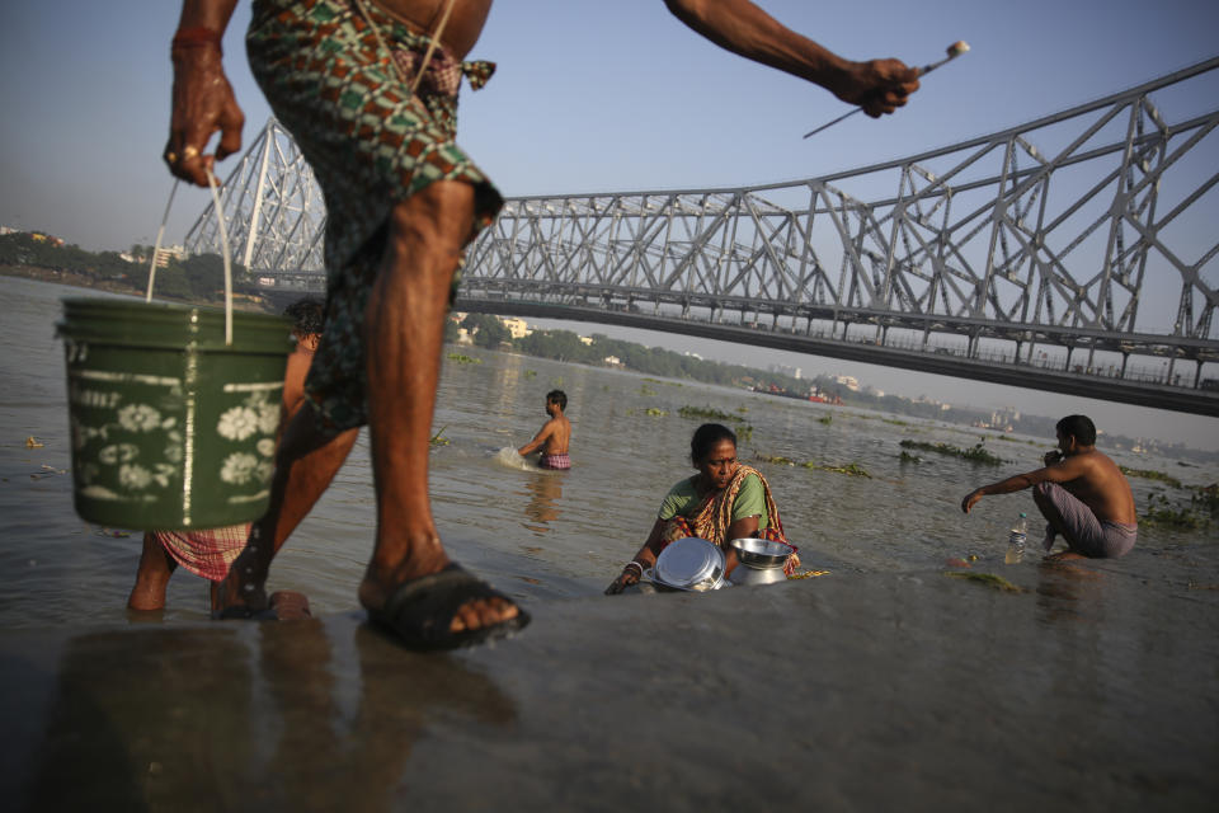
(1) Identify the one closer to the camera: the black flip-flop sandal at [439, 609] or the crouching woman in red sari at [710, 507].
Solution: the black flip-flop sandal
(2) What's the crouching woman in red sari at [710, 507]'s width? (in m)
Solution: roughly 0.528 m
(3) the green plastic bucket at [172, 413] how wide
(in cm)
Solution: roughly 28.8 cm
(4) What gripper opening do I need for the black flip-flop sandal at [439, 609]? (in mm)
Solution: roughly 98 mm
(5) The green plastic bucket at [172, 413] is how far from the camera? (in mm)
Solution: roughly 1201 mm
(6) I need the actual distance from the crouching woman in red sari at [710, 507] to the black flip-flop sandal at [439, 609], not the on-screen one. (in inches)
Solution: roughly 77.2 in
